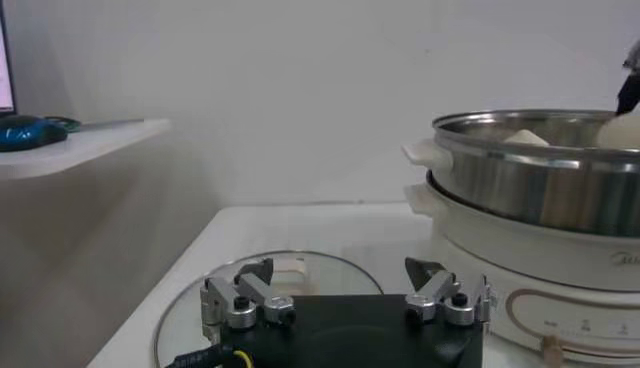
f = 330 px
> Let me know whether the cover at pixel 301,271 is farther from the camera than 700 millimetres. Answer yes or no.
No.
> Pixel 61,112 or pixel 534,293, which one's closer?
Pixel 534,293.
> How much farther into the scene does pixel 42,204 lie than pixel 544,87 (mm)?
Roughly 104 millimetres.
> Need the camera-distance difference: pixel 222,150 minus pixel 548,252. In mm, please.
Roughly 425 millimetres.
